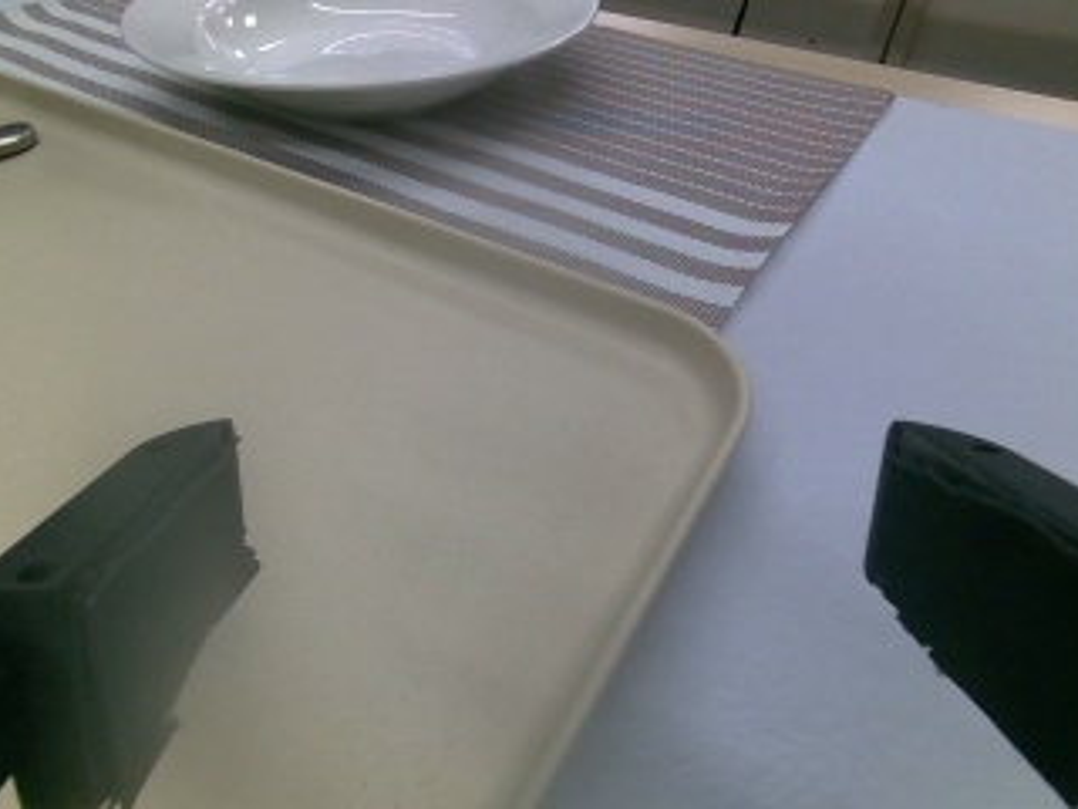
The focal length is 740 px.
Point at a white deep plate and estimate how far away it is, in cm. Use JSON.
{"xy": [328, 58], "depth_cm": 35.6}
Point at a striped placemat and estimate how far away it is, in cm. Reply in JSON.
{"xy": [638, 160], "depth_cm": 28.2}
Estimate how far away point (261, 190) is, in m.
0.255
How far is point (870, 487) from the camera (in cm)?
17.4
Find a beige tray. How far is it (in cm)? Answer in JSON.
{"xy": [119, 288], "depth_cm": 22.3}
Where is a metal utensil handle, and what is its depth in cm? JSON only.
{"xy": [8, 139], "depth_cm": 28.2}
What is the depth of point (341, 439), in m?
0.180
